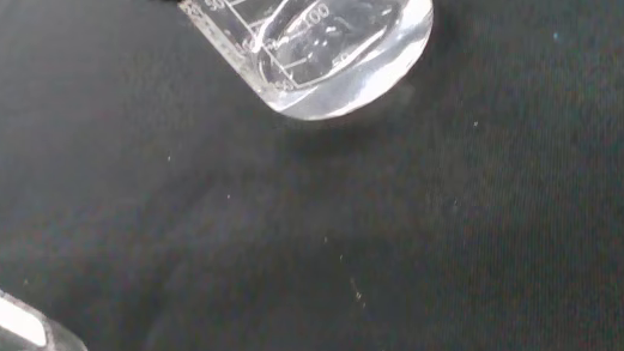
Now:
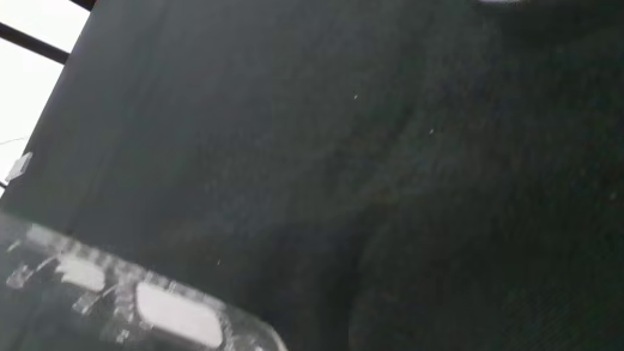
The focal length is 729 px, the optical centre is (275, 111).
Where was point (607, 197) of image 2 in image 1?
[338, 259]
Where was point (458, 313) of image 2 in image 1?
[231, 331]
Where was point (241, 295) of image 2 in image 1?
[46, 311]
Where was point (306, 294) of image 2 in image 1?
[109, 312]
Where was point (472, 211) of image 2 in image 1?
[250, 260]
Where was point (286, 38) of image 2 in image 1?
[110, 96]
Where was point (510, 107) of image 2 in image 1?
[286, 189]
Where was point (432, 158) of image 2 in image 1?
[226, 218]
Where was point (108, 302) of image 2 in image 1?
out of view
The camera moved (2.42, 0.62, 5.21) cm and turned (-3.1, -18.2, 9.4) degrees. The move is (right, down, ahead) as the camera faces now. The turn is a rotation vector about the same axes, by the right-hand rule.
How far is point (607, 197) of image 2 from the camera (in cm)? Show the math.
Same point in image 1: (338, 259)
Lens distortion: small
With the camera's turn undone = (338, 259) rotated by (3.1, 18.2, -9.4) degrees = (607, 196)
Shift in y = 196 − 197 = -1 px, too small to triangulate
Depth by eye ≈ 12.2 cm
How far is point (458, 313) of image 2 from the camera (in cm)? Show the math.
Same point in image 1: (231, 331)
Lens distortion: small
With the camera's turn undone = (231, 331) rotated by (3.1, 18.2, -9.4) degrees = (500, 281)
Shift in x = 500 − 458 = 42 px
Pixels from centre = 500 − 275 = 225 px
Depth = (focal length × move right − pixels from centre × move ahead) / shift = (729 × 2.42 − 225 × 5.21) / 42 = (1764.18 − 1172.25) / 42 = 591.93 / 42 = 14.1 cm
